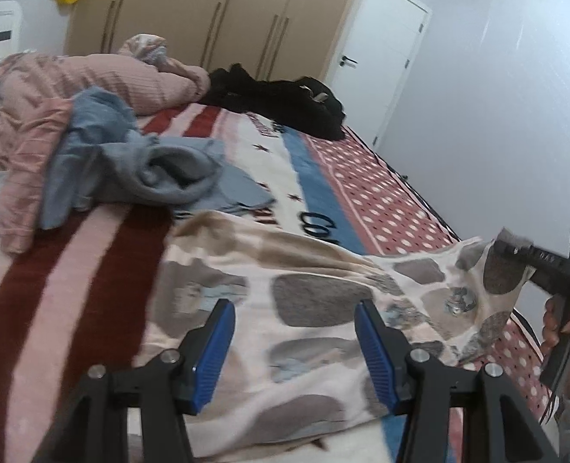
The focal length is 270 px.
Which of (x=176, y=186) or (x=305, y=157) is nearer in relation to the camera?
(x=176, y=186)

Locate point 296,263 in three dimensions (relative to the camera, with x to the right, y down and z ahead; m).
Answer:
(0.013, 0.038, 0.312)

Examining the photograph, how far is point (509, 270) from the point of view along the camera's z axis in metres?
0.277

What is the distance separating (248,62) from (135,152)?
1770mm

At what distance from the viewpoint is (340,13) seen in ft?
4.777

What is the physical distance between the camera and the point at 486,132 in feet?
4.746

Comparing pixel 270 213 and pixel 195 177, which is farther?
pixel 270 213

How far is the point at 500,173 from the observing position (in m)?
1.355

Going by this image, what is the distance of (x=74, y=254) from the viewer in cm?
24.2

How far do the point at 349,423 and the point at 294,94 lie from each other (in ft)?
3.126

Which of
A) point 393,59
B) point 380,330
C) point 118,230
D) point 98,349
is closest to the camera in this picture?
point 380,330

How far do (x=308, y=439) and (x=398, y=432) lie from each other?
93 millimetres

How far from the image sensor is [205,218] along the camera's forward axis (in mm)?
292

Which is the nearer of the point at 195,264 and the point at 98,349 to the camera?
the point at 98,349

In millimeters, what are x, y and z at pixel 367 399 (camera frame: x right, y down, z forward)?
(69, 144, 187)

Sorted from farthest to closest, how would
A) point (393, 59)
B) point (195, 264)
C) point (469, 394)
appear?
point (393, 59), point (195, 264), point (469, 394)

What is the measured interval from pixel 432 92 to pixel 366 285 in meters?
2.542

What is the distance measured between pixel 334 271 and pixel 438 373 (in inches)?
9.79

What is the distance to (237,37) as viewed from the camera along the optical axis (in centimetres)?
148.9

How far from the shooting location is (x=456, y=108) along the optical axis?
5.652ft

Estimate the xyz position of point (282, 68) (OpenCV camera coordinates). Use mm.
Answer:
(-28, -1208, 1701)

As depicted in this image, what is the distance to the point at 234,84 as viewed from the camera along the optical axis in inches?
37.07

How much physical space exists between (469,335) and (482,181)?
177.6 centimetres
